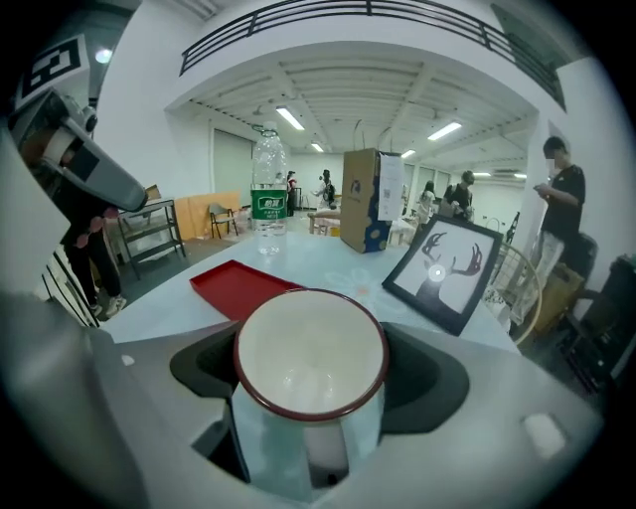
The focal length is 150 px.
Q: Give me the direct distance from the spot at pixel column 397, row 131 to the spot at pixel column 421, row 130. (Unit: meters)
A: 0.602 meters.
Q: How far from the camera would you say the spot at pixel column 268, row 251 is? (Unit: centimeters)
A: 37.4 centimeters.
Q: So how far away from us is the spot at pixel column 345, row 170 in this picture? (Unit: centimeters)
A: 40.2 centimeters.
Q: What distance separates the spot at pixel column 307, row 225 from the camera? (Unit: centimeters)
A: 419.3 centimeters.
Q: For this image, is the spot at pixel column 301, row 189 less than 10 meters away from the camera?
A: Yes.
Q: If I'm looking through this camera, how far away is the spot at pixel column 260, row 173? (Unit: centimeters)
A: 30.5 centimeters.
